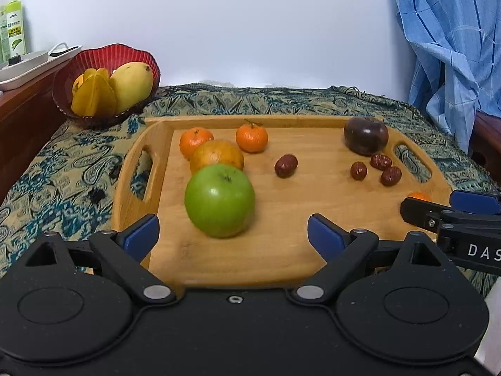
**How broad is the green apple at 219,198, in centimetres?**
5.7 centimetres.

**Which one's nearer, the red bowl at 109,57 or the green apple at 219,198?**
The green apple.

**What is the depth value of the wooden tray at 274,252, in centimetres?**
21.2 centimetres.

